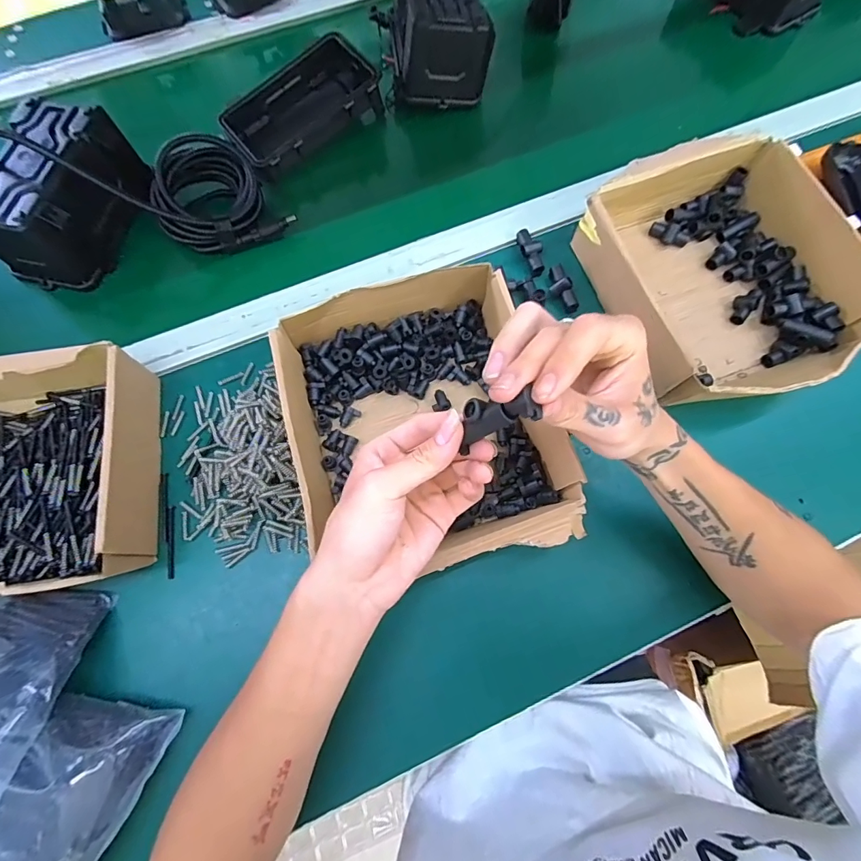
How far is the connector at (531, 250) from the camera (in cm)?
45.4
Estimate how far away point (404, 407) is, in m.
0.335
